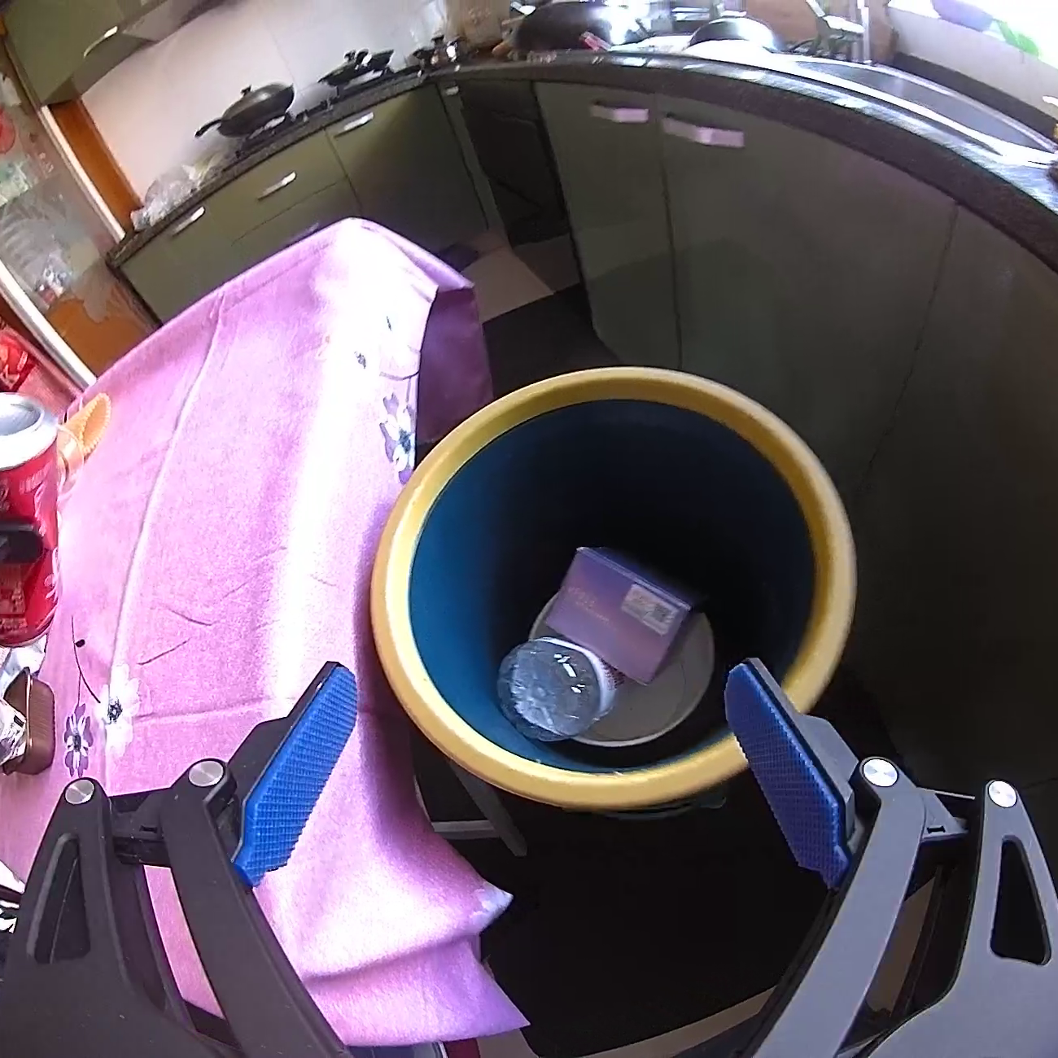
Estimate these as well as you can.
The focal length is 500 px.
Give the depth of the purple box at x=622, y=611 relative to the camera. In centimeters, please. Approx. 28.5 centimeters
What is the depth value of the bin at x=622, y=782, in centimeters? Approx. 17.1 centimeters
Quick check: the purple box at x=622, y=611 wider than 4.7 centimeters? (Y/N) Y
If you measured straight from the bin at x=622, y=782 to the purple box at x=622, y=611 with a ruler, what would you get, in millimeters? Approx. 126 millimeters
